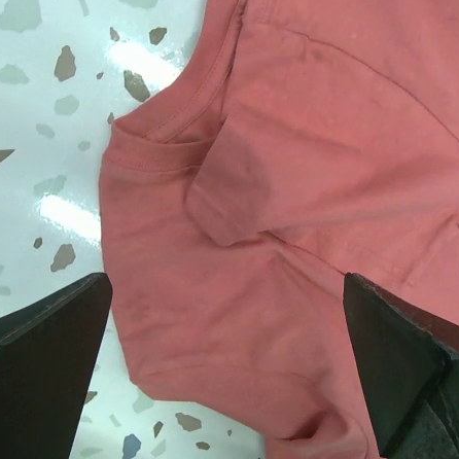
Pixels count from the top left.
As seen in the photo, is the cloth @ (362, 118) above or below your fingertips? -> above
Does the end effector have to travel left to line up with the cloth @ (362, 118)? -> no
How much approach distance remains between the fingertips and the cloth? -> 0.147m
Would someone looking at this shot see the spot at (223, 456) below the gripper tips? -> yes
